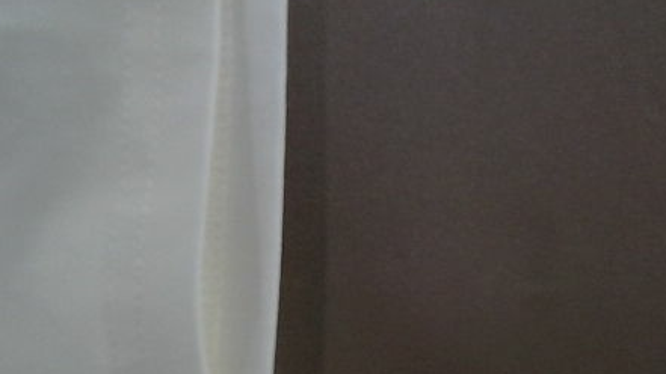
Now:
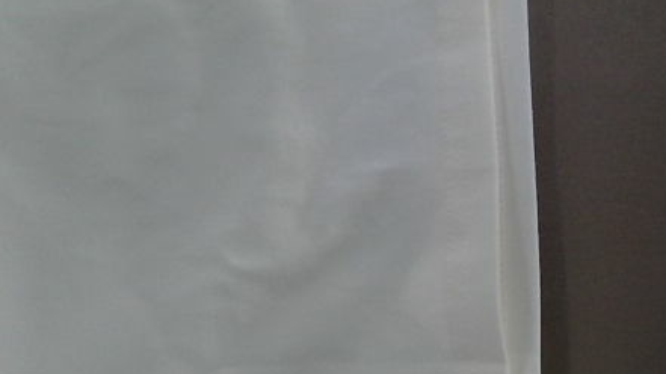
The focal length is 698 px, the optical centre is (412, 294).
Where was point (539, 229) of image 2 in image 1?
[286, 174]
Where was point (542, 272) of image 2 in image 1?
[286, 245]
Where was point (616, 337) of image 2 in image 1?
[396, 358]
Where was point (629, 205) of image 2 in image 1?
[432, 151]
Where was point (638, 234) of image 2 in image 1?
[442, 198]
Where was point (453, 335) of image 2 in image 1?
[118, 344]
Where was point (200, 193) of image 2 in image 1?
out of view
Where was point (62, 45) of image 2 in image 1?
out of view
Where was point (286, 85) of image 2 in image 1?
out of view
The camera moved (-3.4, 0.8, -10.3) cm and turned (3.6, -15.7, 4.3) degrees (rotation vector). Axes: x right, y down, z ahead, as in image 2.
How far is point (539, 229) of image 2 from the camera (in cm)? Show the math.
In image 1: (286, 174)
Lens distortion: small
Corrected for the turn = (286, 174) rotated by (-3.6, 15.7, -4.3) degrees = (472, 223)
Parallax in x = 472 − 539 = -67 px
Pixels from centre = 472 − 412 = 60 px
Depth = (focal length × move right − pixels from centre × move ahead) / parallax = (698 × (-3.4) − 60 × (-10.3)) / (-67) = (-2373.2 − (-618)) / (-67) = -1755.2 / (-67) = 26.2 cm
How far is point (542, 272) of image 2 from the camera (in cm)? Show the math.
In image 1: (286, 245)
Lens distortion: small
Corrected for the turn = (286, 245) rotated by (-3.6, 15.7, -4.3) degrees = (477, 292)
Parallax in x = 477 − 542 = -65 px
Pixels from centre = 477 − 412 = 65 px
Depth = (focal length × move right − pixels from centre × move ahead) / parallax = (698 × (-3.4) − 65 × (-10.3)) / (-65) = (-2373.2 − (-669.5)) / (-65) = -1703.7 / (-65) = 26.2 cm
